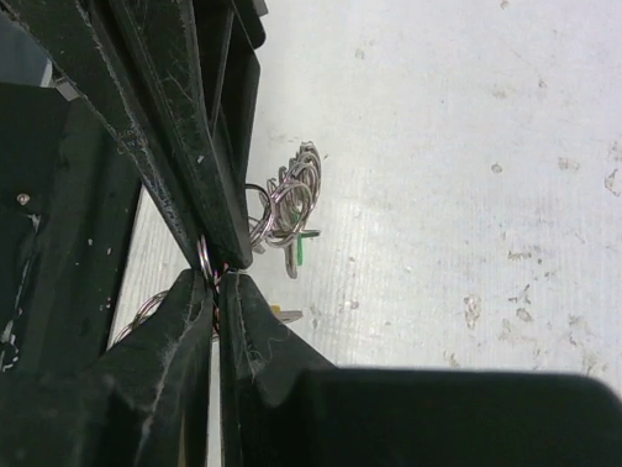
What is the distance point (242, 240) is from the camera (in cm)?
14.6

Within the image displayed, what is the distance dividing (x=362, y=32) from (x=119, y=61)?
31.6 cm

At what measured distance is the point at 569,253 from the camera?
14.99 inches

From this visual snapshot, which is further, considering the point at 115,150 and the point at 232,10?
the point at 115,150

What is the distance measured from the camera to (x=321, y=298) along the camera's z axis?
13.93 inches

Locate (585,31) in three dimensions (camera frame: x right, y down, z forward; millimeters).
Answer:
(202, -151, 430)

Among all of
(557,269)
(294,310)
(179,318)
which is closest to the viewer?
(179,318)

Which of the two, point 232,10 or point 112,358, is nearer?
point 112,358

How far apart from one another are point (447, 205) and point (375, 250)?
5.9 centimetres

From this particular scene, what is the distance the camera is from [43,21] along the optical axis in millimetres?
120

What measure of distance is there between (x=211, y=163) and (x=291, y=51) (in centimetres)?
29.2

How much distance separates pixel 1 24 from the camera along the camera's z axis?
0.380 meters

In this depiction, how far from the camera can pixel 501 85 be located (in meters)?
0.410

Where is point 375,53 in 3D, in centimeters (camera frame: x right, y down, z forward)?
(4.7, -13.4, 40.7)

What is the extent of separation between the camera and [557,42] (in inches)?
16.74

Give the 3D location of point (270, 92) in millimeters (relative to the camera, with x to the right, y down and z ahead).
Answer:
(-30, -103, 390)

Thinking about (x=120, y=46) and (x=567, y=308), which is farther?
(x=567, y=308)

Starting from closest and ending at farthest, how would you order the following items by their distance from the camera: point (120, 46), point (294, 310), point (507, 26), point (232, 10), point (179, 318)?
point (179, 318) → point (120, 46) → point (232, 10) → point (294, 310) → point (507, 26)

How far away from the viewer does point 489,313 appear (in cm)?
36.4

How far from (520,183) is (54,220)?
1.048ft

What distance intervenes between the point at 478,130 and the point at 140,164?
31.5 cm

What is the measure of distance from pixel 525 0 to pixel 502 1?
0.056ft

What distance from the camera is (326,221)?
0.368m
